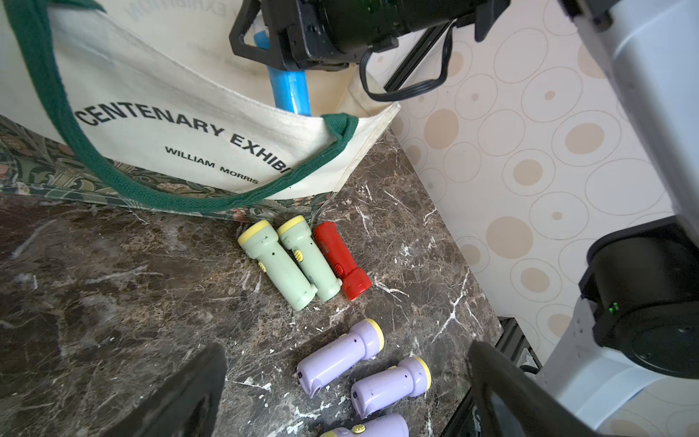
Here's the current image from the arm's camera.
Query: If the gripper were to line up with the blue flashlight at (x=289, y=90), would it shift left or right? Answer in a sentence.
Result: To center on the blue flashlight at (x=289, y=90), the arm must translate left.
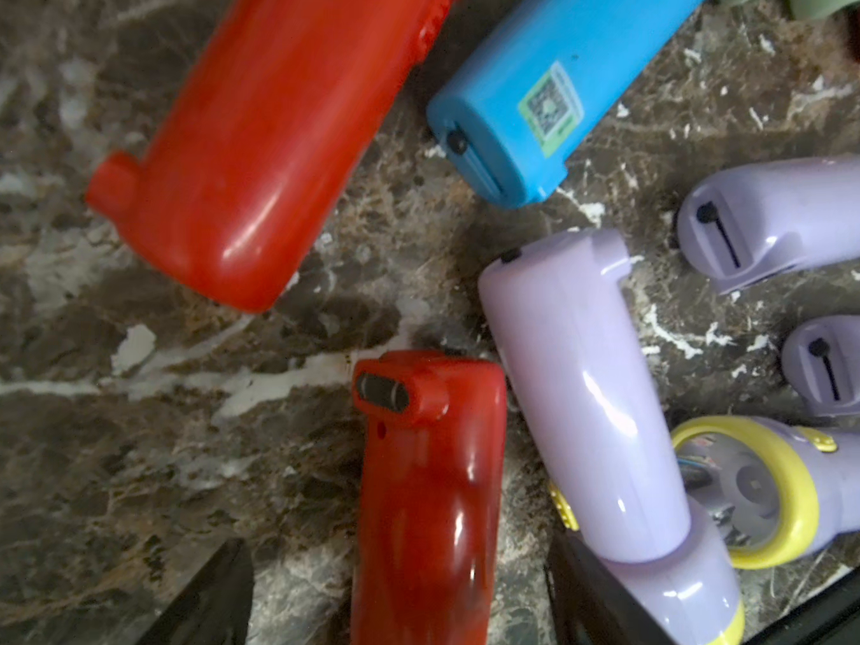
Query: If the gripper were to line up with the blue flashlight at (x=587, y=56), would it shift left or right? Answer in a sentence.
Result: To center on the blue flashlight at (x=587, y=56), the arm must translate right.
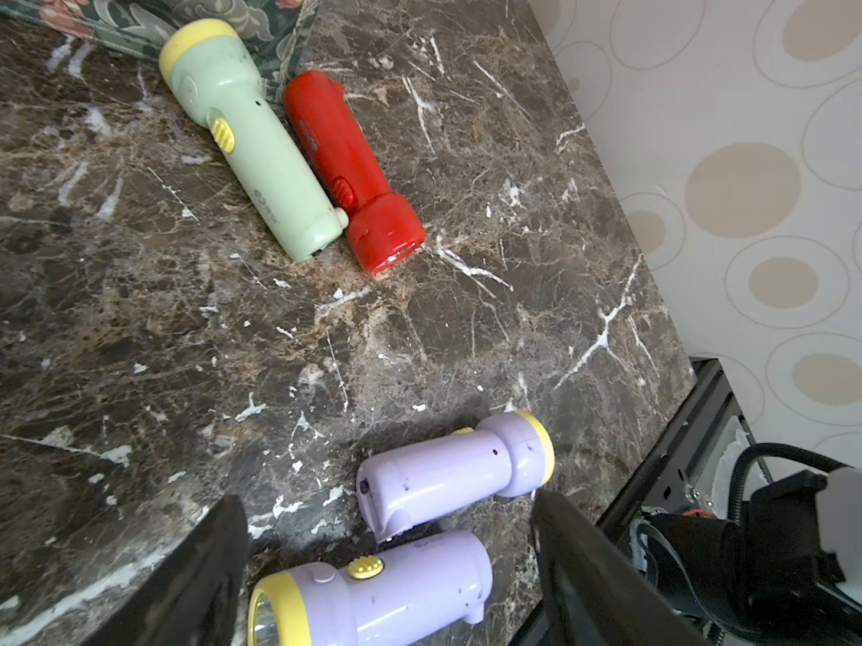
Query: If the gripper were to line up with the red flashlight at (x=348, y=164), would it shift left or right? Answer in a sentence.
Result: To center on the red flashlight at (x=348, y=164), the arm must translate left.
